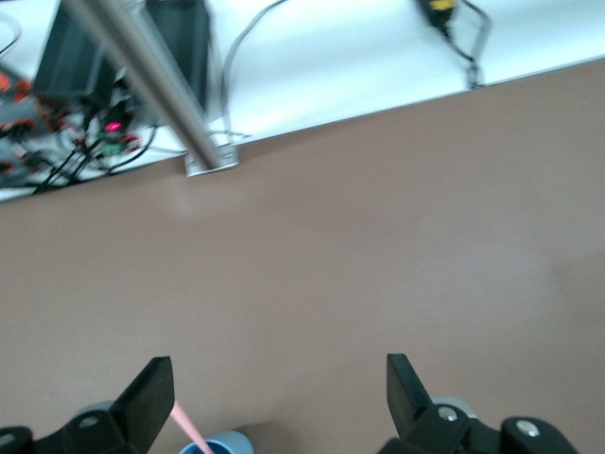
horizontal and vertical TCP correction for the chopstick at (184, 424)	10.9 centimeters left, then 16.1 centimeters down
tool tip to the chopstick at (184, 424) along axis	18.8 centimeters
